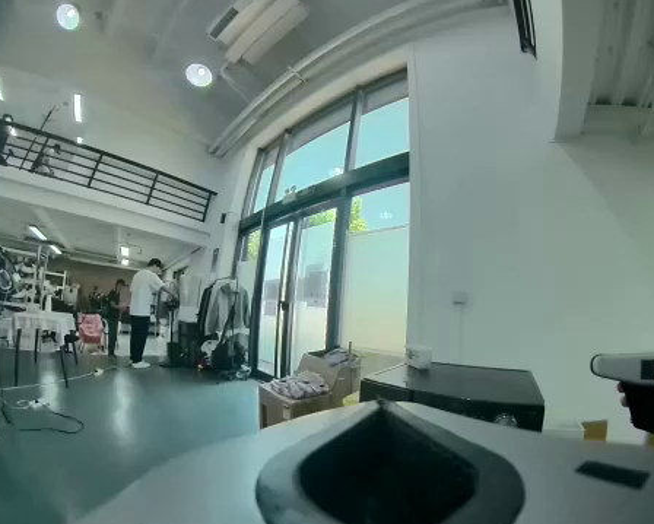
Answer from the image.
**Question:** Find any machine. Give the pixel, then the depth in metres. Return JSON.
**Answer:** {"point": [462, 394], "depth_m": 0.5}

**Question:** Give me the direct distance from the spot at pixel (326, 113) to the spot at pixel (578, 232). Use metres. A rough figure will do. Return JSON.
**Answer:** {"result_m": 4.2}

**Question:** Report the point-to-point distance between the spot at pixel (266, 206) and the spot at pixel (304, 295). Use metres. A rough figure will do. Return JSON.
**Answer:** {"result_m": 2.0}

